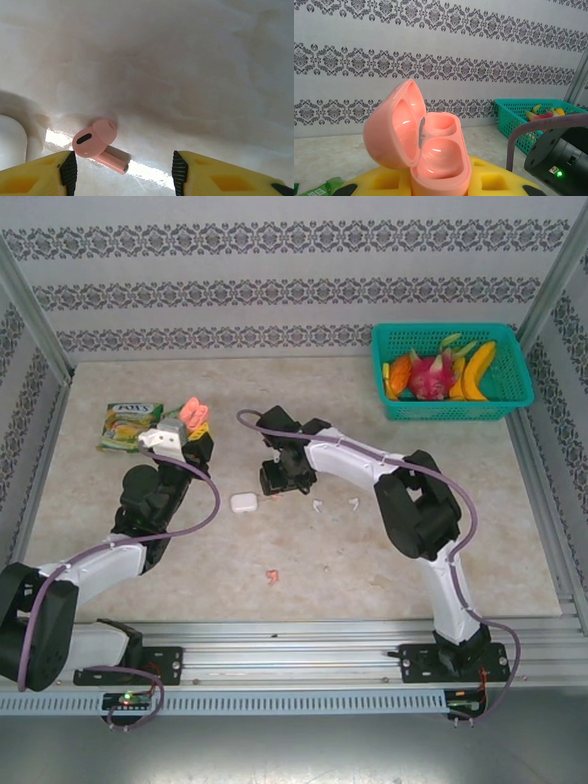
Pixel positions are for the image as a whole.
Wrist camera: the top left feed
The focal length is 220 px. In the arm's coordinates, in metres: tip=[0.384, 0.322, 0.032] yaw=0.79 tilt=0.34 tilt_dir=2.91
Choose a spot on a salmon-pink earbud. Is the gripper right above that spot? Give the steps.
Salmon-pink earbud: pixel (97, 144)
Where the gripper would land: (131, 141)
Error right in the picture ≈ -0.017 m
Error up in the picture ≈ 0.001 m
Picture right, in the arm's axes = (cos(yaw), sin(yaw)) = (cos(0.79), sin(0.79)) = (0.704, 0.710)
Picture up, in the arm's axes = (-sin(yaw), cos(yaw)) = (-0.710, 0.704)
Move = error right × picture right + error up × picture up = -0.017 × (0.704, 0.710) + 0.001 × (-0.710, 0.704) = (-0.013, -0.011) m
New position = tip + move = (0.384, 0.322) + (-0.013, -0.011) = (0.371, 0.311) m
Distance to move = √((-0.013)² + (-0.011)²) = 0.017 m
Lined up (within 0.02 m)? 0.017 < 0.02, so yes
